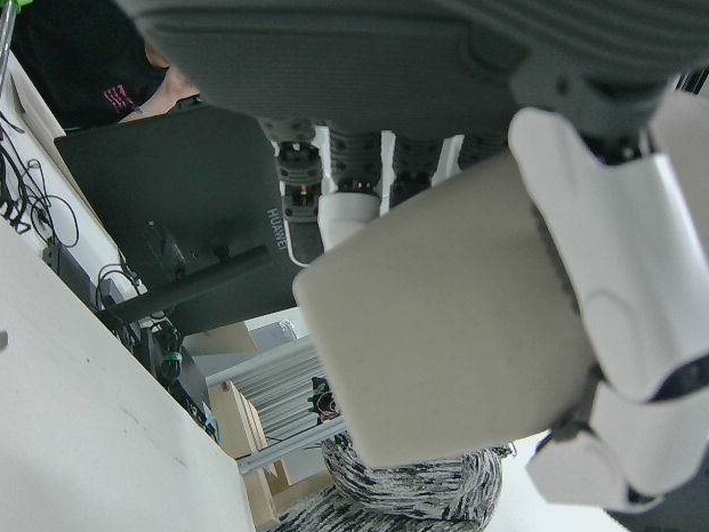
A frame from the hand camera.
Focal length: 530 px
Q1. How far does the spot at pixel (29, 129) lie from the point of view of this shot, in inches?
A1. 39.5 inches

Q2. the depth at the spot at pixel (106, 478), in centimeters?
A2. 57.6 centimeters

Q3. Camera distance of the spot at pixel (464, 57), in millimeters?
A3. 82 millimeters

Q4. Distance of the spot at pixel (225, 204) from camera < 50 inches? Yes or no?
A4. yes

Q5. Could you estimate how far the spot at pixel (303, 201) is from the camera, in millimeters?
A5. 168 millimeters

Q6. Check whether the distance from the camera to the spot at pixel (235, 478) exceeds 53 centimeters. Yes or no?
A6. yes

